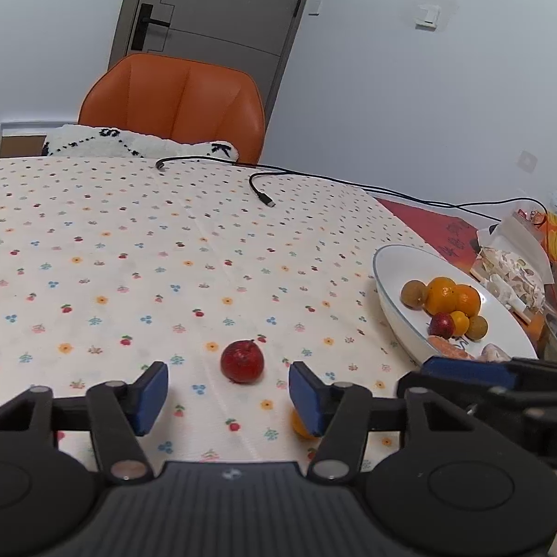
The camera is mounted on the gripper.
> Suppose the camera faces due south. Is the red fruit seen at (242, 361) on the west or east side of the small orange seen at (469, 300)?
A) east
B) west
A
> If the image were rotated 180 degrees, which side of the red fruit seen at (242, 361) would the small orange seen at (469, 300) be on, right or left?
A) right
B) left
B
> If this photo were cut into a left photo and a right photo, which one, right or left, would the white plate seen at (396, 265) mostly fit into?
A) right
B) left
A
